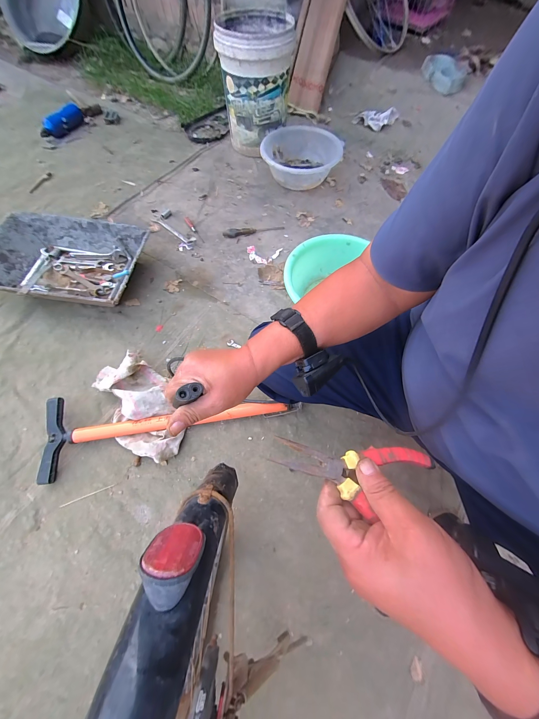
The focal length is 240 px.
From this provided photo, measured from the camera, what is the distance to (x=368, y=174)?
1.079 metres

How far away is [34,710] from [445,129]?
2.155m

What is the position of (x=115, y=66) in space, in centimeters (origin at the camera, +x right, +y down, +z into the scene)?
(-86.9, -165.6, 137.9)

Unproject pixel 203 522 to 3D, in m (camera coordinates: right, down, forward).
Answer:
(-0.066, 0.162, 0.242)

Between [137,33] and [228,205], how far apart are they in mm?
1673

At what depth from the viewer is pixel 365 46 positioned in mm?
1209

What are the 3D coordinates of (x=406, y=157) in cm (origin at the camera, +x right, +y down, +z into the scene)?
(63.0, -93.3, 112.3)

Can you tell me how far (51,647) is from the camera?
456 millimetres

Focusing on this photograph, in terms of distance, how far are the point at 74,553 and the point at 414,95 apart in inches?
82.37

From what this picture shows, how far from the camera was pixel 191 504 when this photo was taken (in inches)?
10.44

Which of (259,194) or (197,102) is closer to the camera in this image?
(259,194)

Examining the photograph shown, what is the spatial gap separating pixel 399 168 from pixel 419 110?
0.338 m

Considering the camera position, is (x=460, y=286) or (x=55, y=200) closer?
(x=460, y=286)

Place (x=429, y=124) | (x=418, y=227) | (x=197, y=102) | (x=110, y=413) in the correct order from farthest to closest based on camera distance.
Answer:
(x=197, y=102)
(x=429, y=124)
(x=110, y=413)
(x=418, y=227)

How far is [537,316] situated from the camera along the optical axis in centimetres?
14.3

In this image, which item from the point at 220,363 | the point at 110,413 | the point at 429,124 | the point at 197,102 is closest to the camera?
the point at 220,363

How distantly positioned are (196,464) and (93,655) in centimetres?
35.8

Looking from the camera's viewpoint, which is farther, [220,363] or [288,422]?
[288,422]

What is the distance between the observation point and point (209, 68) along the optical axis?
4.351 feet

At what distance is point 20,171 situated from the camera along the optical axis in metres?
1.048

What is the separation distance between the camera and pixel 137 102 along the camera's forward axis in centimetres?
131.4

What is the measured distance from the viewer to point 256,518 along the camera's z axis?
22.17 inches

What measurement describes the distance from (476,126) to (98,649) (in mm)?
879
